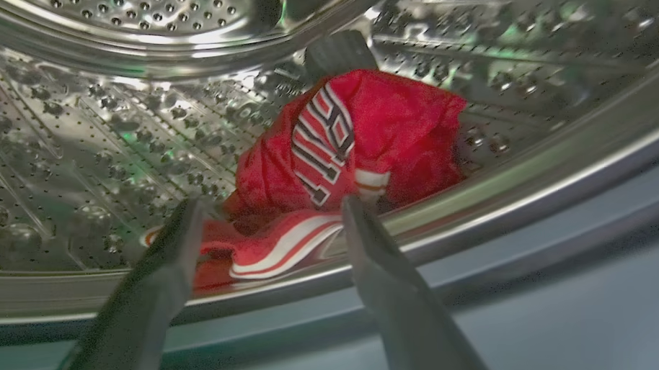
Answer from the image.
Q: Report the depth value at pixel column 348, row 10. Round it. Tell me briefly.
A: Roughly 0.38 m.
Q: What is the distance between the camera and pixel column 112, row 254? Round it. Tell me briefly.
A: The depth is 0.16 m.
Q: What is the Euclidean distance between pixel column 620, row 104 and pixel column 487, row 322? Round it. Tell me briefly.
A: Estimated: 0.11 m.
